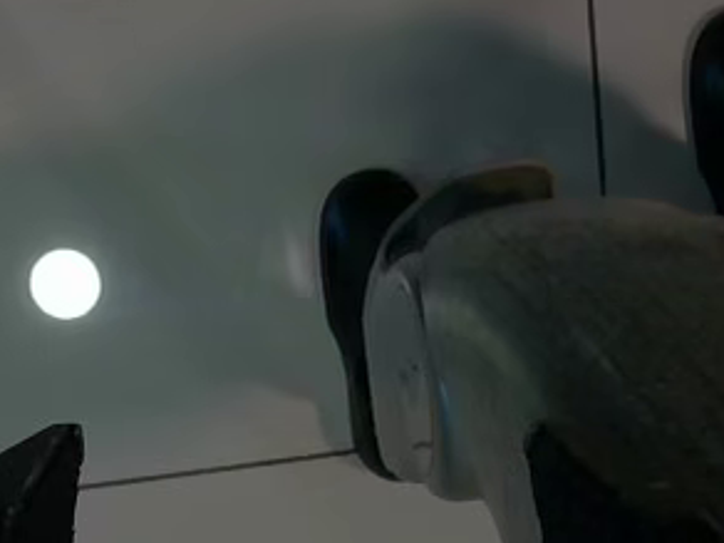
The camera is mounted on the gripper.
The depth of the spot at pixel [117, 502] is 59.9 centimetres.
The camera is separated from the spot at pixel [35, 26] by 56.1 centimetres.
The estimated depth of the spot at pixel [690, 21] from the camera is 63.1 centimetres.
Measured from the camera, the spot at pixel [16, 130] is 56.4 centimetres away.
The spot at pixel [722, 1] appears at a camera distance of 63.3 centimetres.
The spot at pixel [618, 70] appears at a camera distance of 62.3 centimetres.
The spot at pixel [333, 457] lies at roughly 61.9 centimetres from the camera.
